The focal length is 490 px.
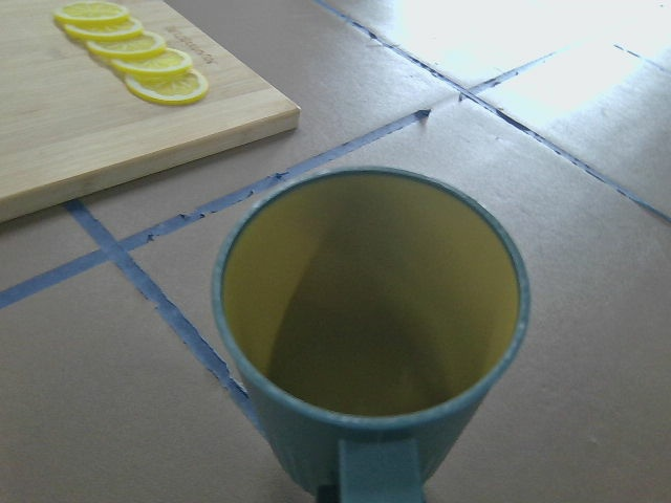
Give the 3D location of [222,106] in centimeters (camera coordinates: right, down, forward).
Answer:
(-8.5, -11.2, 36.8)

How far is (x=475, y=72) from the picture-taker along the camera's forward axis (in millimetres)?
555

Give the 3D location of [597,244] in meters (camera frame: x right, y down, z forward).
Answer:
(0.205, -0.008, 0.383)

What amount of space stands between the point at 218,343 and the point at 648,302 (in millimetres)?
301

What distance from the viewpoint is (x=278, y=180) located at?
34.9 cm

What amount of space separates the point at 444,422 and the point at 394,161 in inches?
12.42

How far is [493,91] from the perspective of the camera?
0.531 meters

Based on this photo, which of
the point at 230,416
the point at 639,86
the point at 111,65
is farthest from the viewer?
the point at 639,86

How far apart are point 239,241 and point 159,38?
351mm

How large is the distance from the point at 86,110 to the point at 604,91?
58.3 centimetres

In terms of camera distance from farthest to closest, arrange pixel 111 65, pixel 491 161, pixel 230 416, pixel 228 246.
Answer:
pixel 491 161, pixel 111 65, pixel 230 416, pixel 228 246

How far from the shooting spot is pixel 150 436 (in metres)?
0.211

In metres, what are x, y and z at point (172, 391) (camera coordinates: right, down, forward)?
(-0.076, 0.064, 0.227)

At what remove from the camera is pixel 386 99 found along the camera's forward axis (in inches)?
18.34

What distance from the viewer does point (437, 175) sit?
39.7 centimetres

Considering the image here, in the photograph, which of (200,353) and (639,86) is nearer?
(200,353)

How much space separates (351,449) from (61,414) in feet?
0.544

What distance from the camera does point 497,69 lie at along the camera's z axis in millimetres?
575

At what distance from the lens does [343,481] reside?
0.095m

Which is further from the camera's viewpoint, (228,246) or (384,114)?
(384,114)

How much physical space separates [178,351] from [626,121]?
560 mm

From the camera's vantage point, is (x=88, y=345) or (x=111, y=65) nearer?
(x=88, y=345)

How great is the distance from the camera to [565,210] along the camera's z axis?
1.328ft
